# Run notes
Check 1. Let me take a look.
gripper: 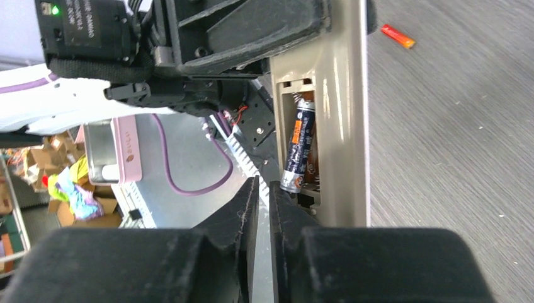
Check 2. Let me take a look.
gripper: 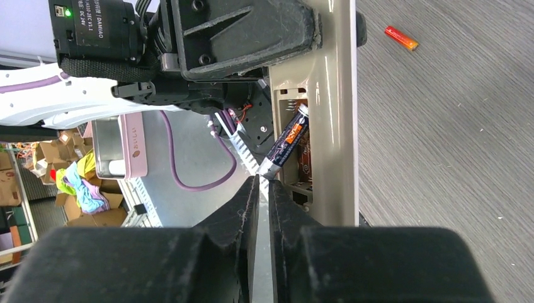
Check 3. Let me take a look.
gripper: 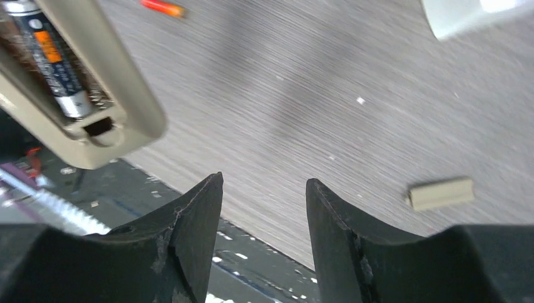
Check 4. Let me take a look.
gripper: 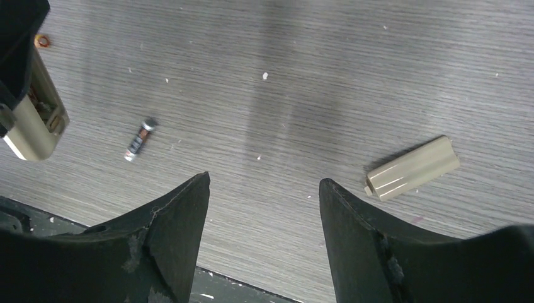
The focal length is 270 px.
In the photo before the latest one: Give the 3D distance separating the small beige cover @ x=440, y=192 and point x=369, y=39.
About 16.1 cm

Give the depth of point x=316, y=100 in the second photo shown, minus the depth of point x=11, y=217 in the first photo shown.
-286.9 cm

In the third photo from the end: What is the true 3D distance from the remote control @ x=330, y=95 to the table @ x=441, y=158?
About 26.9 cm

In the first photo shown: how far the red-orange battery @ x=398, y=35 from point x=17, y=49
About 63.8 cm

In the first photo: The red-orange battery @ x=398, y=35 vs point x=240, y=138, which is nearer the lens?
The red-orange battery @ x=398, y=35

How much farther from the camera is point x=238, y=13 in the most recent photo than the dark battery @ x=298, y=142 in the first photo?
5.7 cm

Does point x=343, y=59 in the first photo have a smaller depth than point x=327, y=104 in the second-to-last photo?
Yep

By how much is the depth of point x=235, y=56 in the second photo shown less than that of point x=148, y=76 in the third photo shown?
16.2 cm

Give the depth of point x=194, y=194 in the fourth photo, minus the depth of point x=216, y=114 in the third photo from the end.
-41.5 cm

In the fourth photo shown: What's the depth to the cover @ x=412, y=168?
About 18.3 cm

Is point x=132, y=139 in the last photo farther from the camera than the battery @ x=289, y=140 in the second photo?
Yep

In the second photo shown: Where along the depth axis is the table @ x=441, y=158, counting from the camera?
About 31.6 cm

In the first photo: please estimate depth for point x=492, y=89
About 27.9 cm

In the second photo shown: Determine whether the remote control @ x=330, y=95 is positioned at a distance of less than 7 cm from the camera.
Nope

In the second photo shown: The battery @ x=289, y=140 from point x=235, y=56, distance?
About 5.0 cm

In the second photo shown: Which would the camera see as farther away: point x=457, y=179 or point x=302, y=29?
Point x=457, y=179

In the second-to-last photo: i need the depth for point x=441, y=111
About 24.6 cm

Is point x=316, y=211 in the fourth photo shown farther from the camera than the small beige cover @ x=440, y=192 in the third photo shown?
Nope

